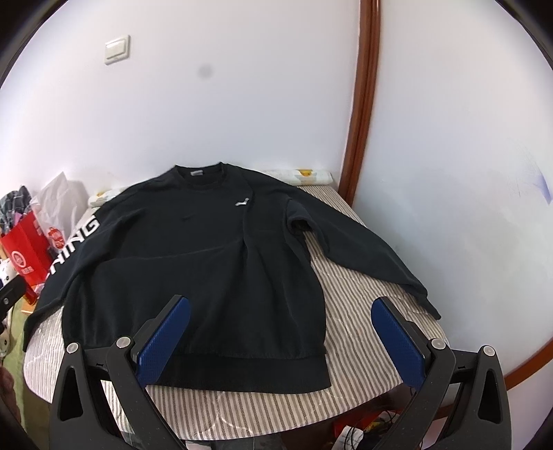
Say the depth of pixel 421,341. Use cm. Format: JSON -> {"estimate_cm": 6.7}
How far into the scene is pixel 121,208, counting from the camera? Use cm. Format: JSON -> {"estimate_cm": 53.2}
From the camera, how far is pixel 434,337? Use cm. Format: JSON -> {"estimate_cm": 30.4}
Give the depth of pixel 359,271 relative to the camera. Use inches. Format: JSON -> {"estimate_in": 16.8}
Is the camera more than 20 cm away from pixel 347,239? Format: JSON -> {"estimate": true}
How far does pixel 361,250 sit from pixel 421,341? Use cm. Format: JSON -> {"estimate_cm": 41.7}
